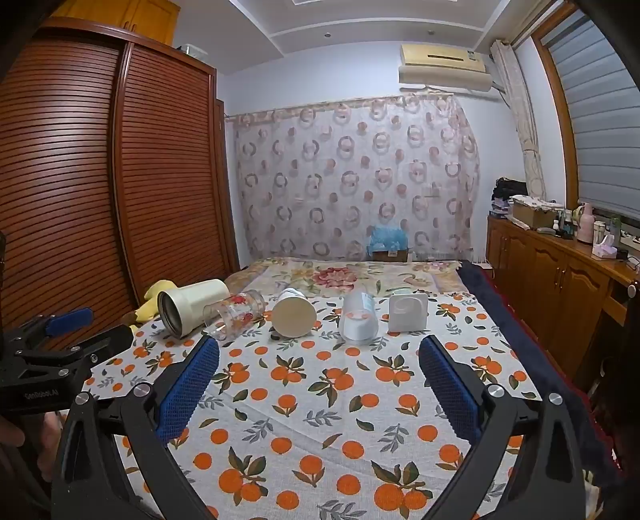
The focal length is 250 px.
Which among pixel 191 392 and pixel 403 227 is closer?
pixel 191 392

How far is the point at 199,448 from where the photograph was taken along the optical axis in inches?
7.21

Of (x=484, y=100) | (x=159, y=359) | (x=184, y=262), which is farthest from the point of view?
(x=484, y=100)

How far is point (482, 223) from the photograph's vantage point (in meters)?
1.919

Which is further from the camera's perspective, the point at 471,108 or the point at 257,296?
the point at 471,108

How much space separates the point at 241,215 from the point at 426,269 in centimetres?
188.7

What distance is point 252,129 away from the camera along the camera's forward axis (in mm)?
2132

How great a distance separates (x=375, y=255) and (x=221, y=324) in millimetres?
1774

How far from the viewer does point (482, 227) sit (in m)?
1.928

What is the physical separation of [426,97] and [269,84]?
1547 millimetres

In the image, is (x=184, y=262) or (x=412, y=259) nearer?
(x=184, y=262)

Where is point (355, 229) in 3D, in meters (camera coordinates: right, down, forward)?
(0.341, -0.377, 2.248)

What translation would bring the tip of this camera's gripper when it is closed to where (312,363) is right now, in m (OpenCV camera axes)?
(-0.009, 0.091, 0.193)

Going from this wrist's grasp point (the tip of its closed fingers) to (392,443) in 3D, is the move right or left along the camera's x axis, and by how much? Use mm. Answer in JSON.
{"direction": "right", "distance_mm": 70}

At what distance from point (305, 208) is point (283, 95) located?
1208mm

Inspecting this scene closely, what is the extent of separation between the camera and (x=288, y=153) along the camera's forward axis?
84.65 inches

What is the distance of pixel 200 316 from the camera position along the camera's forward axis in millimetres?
404

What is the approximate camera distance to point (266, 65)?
1.916 m

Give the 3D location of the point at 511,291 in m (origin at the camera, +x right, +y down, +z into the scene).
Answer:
(1.482, 0.166, 1.458)

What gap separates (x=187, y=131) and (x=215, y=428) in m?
1.395

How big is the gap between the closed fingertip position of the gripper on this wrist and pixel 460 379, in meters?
0.076

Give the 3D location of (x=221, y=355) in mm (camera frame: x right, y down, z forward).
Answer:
(-151, 133, 346)

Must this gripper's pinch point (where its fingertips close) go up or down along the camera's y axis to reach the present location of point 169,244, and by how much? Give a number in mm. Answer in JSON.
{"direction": "up", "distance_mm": 158}

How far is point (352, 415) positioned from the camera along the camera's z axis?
22.8 centimetres

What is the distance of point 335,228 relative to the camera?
2289 mm

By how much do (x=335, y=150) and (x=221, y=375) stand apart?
216.4 cm

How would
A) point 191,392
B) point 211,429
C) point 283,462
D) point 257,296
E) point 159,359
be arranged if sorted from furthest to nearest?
point 257,296
point 159,359
point 211,429
point 283,462
point 191,392
